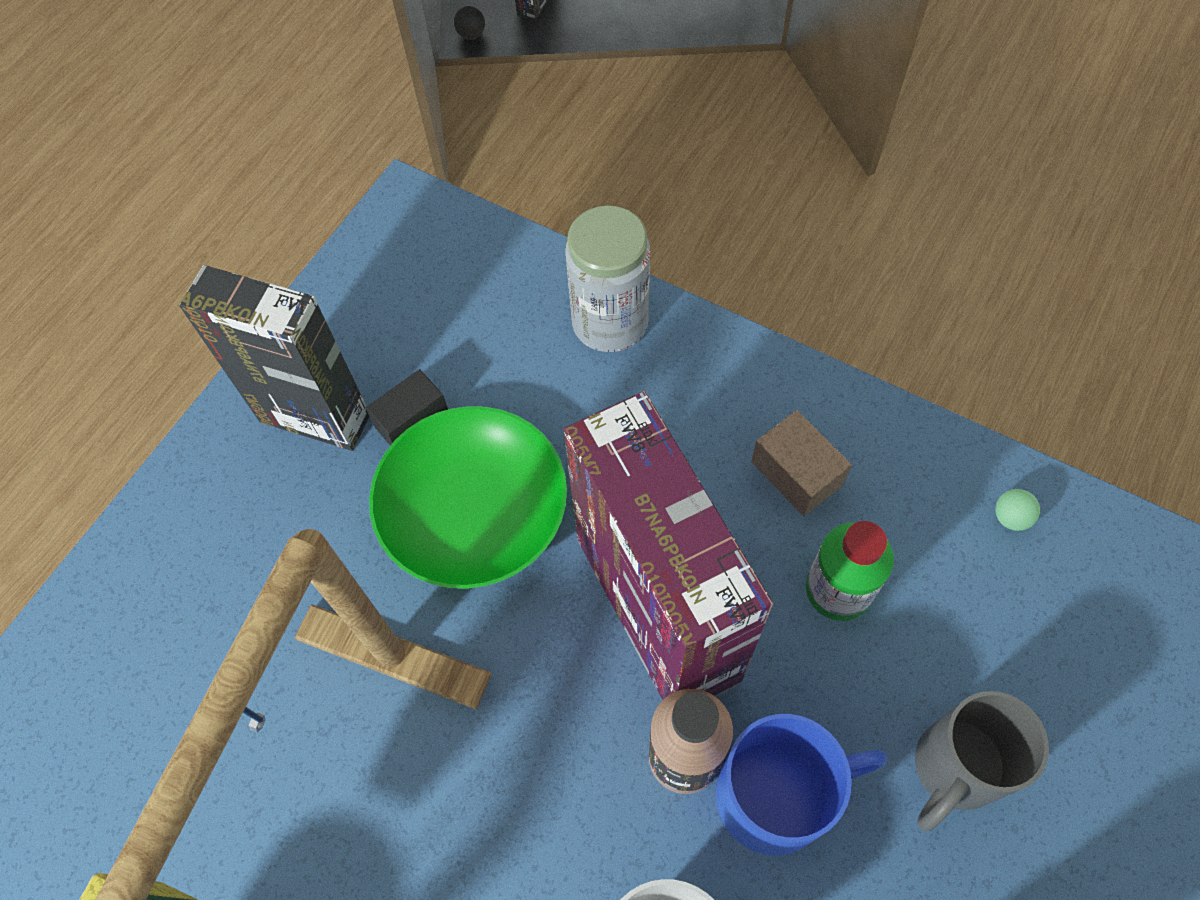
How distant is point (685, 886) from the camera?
67.8cm

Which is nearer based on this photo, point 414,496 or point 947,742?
point 947,742

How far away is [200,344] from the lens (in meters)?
1.699

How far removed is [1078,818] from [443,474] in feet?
1.864

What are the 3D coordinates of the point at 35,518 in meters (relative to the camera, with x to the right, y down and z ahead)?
(-0.837, 0.102, 1.575)

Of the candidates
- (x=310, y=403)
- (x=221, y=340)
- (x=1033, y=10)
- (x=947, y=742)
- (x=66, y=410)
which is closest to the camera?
(x=947, y=742)

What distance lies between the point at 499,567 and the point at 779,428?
0.852 feet

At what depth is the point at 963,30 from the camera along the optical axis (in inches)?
76.75

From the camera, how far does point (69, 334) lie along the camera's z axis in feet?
5.624

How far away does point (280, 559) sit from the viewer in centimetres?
61.5

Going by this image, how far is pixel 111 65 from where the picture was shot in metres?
1.968

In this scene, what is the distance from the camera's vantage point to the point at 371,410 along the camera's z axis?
90.9cm

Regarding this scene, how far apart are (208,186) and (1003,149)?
54.04 inches

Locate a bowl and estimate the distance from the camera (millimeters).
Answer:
[467,497], 912 millimeters

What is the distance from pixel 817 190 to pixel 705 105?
0.265 metres

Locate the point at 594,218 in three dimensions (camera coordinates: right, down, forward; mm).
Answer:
(-5, -192, 879)

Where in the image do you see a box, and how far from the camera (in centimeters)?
(800, 462), 87.5 centimeters

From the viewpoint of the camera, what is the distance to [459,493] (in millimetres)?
914

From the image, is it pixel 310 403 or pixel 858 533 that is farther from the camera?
pixel 310 403
